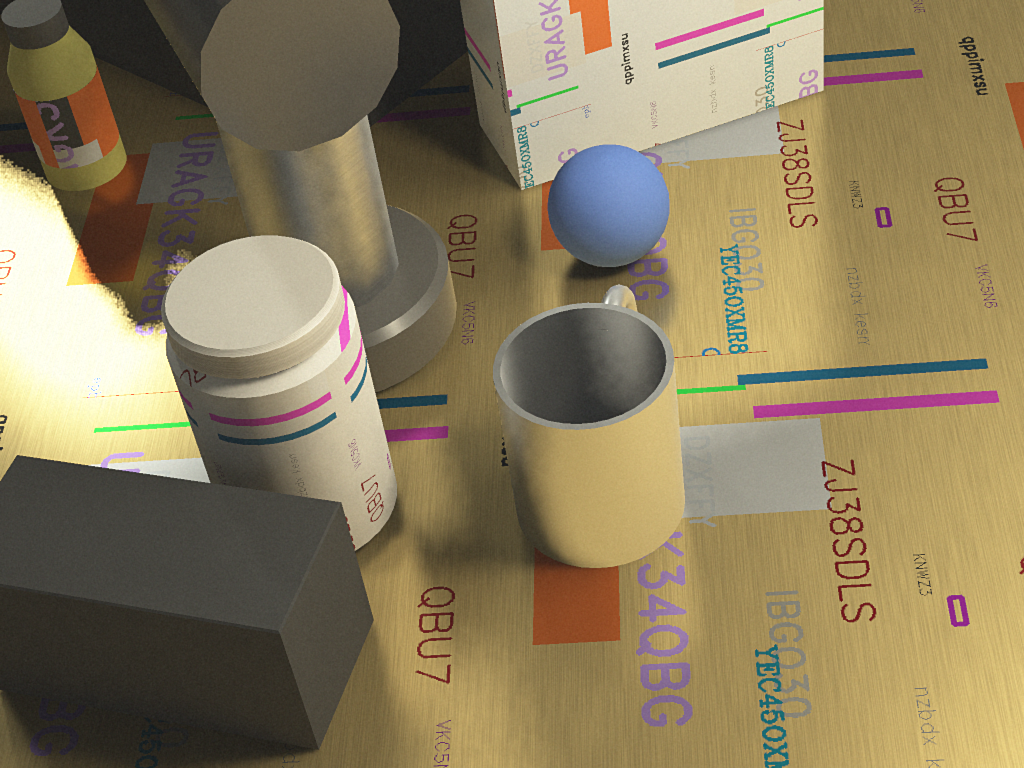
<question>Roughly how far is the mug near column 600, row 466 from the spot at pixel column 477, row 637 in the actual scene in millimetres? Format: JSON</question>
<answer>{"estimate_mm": 86}</answer>
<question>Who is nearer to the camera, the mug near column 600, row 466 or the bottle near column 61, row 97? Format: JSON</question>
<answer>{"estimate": "mug"}</answer>
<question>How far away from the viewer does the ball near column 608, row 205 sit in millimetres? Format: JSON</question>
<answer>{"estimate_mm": 817}</answer>
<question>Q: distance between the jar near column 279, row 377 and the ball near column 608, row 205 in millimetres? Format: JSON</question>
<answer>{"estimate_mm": 210}</answer>
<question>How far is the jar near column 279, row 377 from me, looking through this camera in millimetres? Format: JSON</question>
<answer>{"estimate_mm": 671}</answer>
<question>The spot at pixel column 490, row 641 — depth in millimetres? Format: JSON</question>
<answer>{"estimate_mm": 708}</answer>
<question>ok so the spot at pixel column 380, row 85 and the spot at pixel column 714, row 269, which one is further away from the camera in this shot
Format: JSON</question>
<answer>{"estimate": "spot at pixel column 714, row 269"}</answer>
